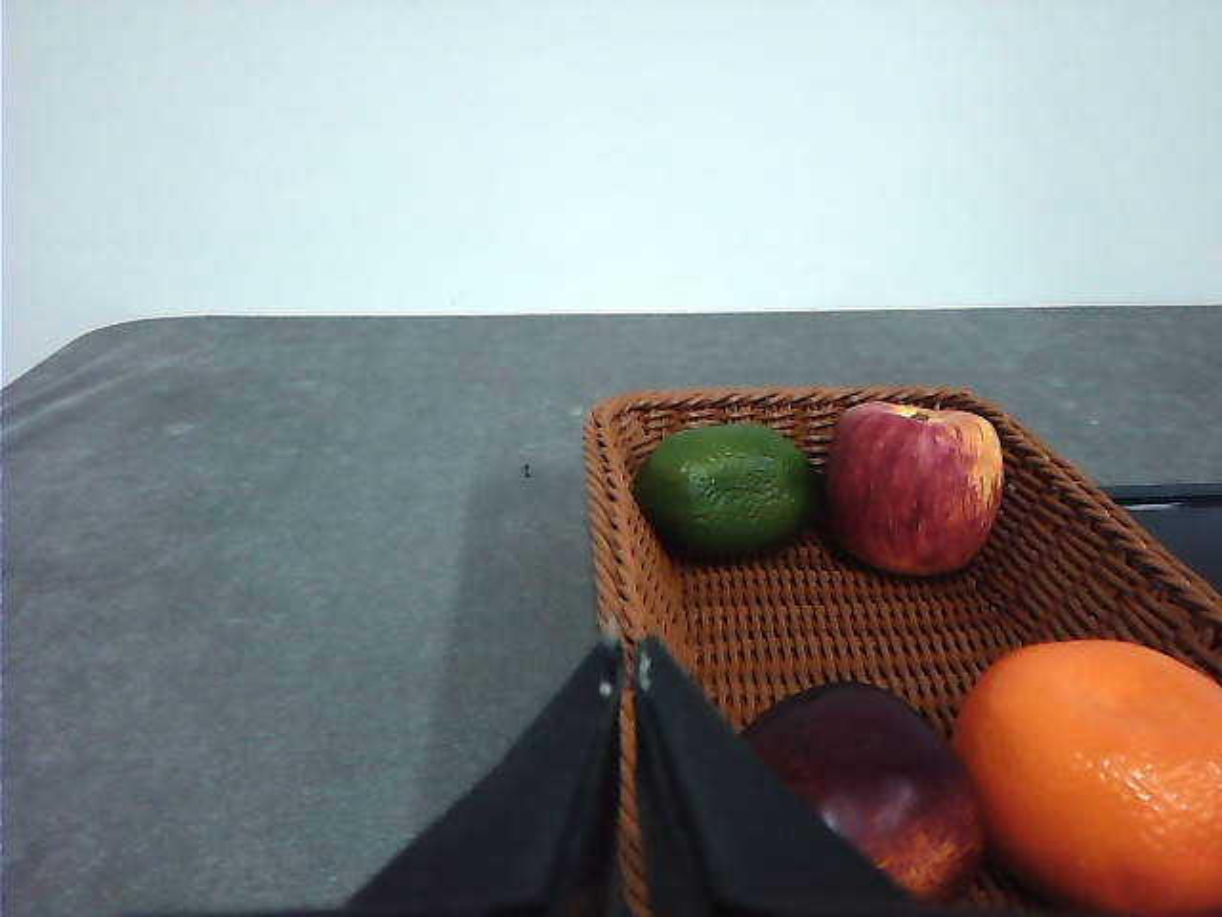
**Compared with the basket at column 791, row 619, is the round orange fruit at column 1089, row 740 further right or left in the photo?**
right

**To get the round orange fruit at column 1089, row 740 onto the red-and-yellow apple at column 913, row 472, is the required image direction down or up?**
up

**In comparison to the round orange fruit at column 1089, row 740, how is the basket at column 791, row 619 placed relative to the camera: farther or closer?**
farther

